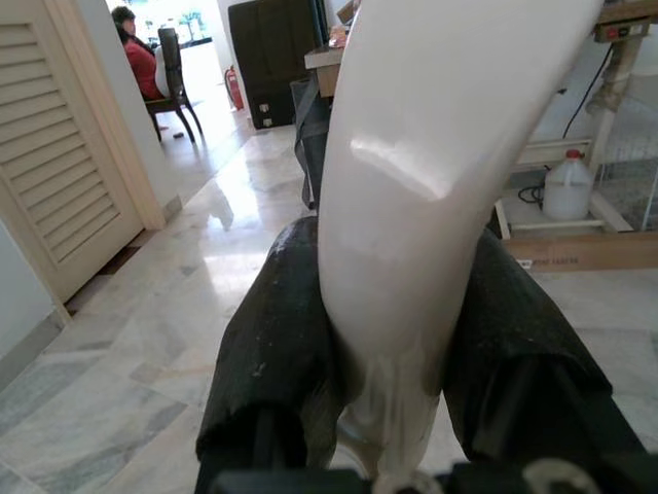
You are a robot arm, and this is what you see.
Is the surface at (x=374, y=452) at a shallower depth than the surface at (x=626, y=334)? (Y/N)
Y.
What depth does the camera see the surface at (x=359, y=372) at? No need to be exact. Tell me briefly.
The distance between the lens and the surface at (x=359, y=372) is 6 centimeters.
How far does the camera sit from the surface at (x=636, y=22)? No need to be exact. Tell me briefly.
Measured from the camera, the surface at (x=636, y=22) is 105 centimeters away.
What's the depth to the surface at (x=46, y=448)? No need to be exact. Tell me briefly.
Looking through the camera, the surface at (x=46, y=448) is about 101 centimeters away.
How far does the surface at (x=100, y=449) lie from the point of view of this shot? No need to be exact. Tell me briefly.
The distance from the camera to the surface at (x=100, y=449) is 98 centimeters.
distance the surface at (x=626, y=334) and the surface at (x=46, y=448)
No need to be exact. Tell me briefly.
The distance separating the surface at (x=626, y=334) and the surface at (x=46, y=448) is roughly 144 centimeters.
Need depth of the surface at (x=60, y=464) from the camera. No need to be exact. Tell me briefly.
The surface at (x=60, y=464) has a depth from the camera of 96 centimeters.
